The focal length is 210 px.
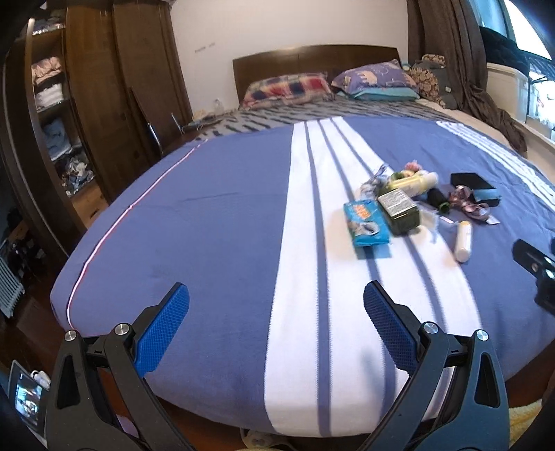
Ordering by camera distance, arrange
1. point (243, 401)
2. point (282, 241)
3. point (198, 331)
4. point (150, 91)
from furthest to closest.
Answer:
point (150, 91)
point (282, 241)
point (198, 331)
point (243, 401)

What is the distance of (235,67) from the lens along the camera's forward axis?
148.5 cm

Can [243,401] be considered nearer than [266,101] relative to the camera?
Yes

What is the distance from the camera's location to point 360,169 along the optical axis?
38.7cm

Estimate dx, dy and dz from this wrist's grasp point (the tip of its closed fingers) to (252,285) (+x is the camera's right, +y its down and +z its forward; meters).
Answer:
(-0.028, 0.030, 0.089)

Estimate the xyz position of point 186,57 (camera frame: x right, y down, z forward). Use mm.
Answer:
(-896, -1627, 1471)

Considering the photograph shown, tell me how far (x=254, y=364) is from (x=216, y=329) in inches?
2.09

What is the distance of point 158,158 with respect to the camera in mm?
1398

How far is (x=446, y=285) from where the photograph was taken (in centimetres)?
15.7

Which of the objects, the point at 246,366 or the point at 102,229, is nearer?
the point at 246,366

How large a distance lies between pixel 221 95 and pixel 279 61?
631 millimetres

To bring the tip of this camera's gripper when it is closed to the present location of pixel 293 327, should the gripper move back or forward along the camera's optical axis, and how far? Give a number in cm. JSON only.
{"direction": "forward", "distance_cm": 4.2}

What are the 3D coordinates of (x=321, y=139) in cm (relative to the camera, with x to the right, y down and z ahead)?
(12.3, -24.4, 57.5)

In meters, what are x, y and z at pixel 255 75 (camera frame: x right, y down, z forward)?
(-0.196, -1.282, 1.514)

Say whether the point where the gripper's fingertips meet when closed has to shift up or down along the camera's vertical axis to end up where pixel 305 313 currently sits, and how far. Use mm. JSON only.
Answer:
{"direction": "down", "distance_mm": 46}

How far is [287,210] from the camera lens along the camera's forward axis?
319mm

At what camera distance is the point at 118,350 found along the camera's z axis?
0.164 ft

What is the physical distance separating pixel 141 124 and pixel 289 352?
168.5cm

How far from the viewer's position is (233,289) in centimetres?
21.9

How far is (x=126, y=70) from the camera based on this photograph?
0.94 metres

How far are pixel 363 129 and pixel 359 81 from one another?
3.051 ft

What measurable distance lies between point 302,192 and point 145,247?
282 mm

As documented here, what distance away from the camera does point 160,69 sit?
131.1cm

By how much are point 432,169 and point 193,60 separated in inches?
85.74

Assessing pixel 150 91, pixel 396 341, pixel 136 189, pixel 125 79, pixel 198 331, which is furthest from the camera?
pixel 150 91

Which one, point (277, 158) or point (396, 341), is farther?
point (277, 158)

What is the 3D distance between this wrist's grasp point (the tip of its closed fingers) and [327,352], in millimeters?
82
